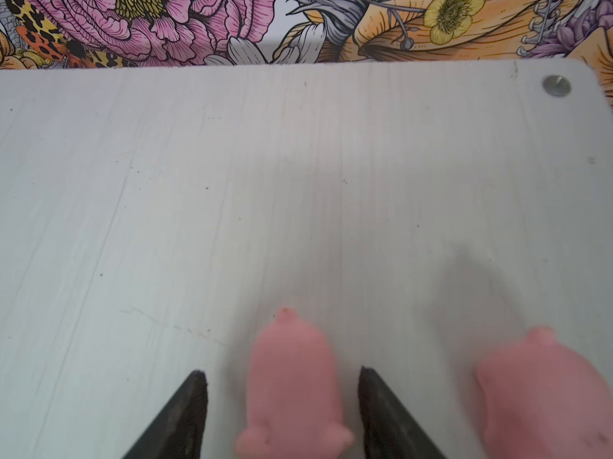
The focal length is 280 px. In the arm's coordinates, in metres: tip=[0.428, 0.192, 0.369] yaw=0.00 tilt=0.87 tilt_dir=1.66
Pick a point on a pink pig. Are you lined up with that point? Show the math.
Pink pig: pixel (292, 388)
Going straight down, the gripper lands at: (279, 385)
Error right in the picture: about 0.006 m
Error up in the picture: about 0.001 m
Picture right, in the arm's axes = (cos(yaw), sin(yaw)) = (cos(0.00), sin(0.00)) = (1.000, 0.000)
Picture up, in the arm's axes = (-sin(yaw), cos(yaw)) = (0.000, 1.000)
Move = error right * picture right + error up * picture up = 0.006 * (1.000, 0.000) + 0.001 * (0.000, 1.000) = (0.006, 0.001) m
Goal = tip + move = (0.428, 0.192) + (0.006, 0.001) = (0.434, 0.193) m
Length of the move = sqrt(0.006^2 + 0.001^2) = 0.006 m
Lined up (within 0.02 m)? 0.006 < 0.02, so yes
